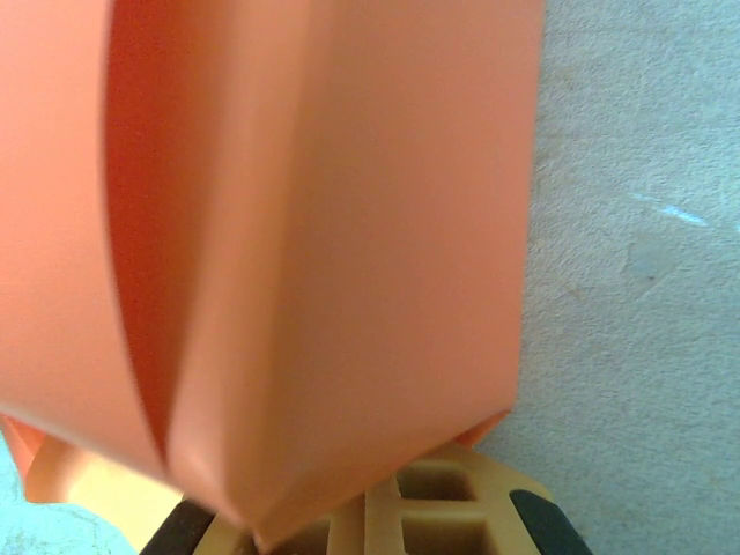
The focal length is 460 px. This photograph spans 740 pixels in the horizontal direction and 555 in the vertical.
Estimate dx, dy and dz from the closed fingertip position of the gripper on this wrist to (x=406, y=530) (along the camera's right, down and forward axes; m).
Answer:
(0.004, -0.001, -0.035)

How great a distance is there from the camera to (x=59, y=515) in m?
0.146

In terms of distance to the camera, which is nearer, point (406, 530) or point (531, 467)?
point (406, 530)

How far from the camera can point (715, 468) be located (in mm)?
69

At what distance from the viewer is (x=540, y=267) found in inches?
3.28

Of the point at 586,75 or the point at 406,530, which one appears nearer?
the point at 406,530

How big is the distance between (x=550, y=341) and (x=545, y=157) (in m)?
0.034

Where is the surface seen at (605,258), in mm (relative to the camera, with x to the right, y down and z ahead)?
(41, -3, 78)

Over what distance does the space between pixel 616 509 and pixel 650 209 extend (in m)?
0.050

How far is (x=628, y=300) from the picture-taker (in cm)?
7.6

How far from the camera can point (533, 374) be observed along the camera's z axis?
82 millimetres

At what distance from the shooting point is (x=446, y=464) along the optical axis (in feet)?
0.238

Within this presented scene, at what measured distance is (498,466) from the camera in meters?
0.071

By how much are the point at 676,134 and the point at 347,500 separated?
77 mm

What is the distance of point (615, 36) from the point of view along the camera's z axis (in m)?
0.080

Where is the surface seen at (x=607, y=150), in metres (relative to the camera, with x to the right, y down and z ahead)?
(0.042, -0.022, 0.079)

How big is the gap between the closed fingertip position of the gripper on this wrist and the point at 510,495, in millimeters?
37

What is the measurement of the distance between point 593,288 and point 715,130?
3.1cm

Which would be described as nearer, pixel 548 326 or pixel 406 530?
pixel 406 530

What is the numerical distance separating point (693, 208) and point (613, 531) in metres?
0.055

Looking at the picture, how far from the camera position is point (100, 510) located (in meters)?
0.135

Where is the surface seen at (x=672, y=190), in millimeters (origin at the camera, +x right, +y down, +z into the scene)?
(50, -14, 74)
